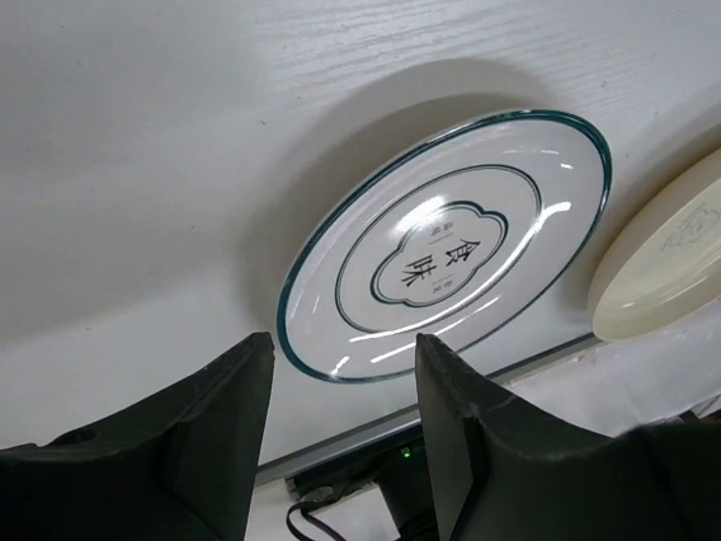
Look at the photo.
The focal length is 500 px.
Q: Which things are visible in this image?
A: A white plate with a dark green rim, a cream-coloured dish, a white surface, two black gripper jaws, a dark cable and a small green light are visible.
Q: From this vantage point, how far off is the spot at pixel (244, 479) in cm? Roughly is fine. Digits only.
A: 11
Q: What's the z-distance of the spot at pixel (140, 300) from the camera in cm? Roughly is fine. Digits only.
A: 20
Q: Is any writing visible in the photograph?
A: Yes, there is writing.
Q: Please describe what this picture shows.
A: The picture shows a white oval plate with a dark green rim and Chinese characters at its centre on a white surface, with a cream-coloured dish to its right and the dark jaws of a gripper in the foreground.
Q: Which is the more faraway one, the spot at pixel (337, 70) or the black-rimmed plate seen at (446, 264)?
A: black-rimmed plate seen at (446, 264)
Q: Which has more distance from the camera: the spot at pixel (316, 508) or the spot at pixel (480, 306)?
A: spot at pixel (316, 508)
